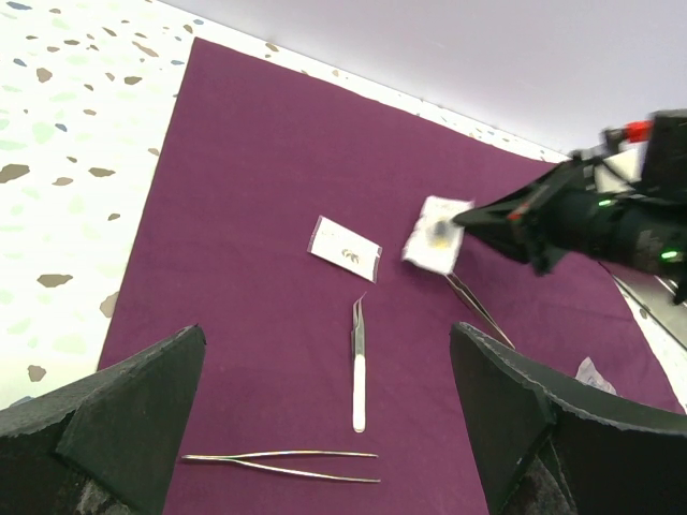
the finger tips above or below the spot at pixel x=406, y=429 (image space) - above
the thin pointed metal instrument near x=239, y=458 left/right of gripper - left
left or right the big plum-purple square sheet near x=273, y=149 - left
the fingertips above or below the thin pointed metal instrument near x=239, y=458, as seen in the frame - above
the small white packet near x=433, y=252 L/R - right
